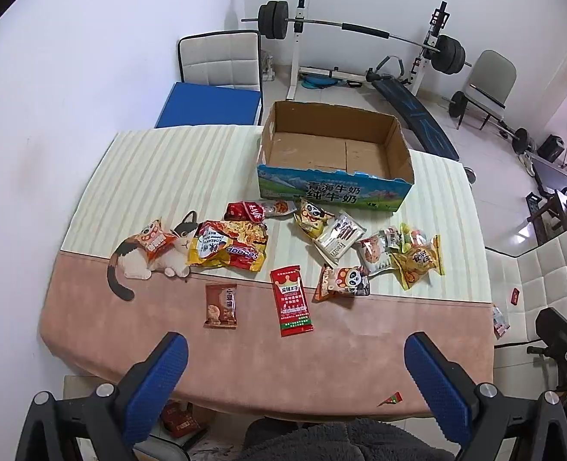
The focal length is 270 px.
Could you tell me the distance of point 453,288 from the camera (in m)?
0.501

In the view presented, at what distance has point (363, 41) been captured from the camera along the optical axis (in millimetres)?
1656

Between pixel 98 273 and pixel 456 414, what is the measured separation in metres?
0.676

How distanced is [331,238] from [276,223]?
0.123 meters

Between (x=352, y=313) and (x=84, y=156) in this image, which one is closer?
(x=352, y=313)

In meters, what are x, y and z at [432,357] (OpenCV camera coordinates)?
(0.058, 0.049, 0.083)

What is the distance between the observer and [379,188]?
0.513 metres

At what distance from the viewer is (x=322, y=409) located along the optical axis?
39.4 cm

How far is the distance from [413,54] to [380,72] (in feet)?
1.121

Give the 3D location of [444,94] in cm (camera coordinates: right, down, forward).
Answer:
(147.5, -132.5, 191.5)

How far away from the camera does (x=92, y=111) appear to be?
59.1 cm

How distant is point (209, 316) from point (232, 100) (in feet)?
3.155

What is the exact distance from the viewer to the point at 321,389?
1.353 ft

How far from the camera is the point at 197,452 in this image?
67.1 centimetres

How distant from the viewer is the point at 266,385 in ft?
1.366

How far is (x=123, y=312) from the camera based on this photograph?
0.473 m

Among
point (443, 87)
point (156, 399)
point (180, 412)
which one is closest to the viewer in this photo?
point (156, 399)

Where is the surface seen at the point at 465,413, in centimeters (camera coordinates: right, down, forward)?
(5.8, 5.7, 5.3)

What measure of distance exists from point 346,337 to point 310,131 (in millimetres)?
530

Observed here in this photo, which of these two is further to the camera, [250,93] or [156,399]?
[250,93]

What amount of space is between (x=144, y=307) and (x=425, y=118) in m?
1.992

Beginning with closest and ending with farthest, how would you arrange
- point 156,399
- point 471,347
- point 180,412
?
point 156,399, point 471,347, point 180,412

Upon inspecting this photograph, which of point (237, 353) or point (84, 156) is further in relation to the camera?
point (84, 156)
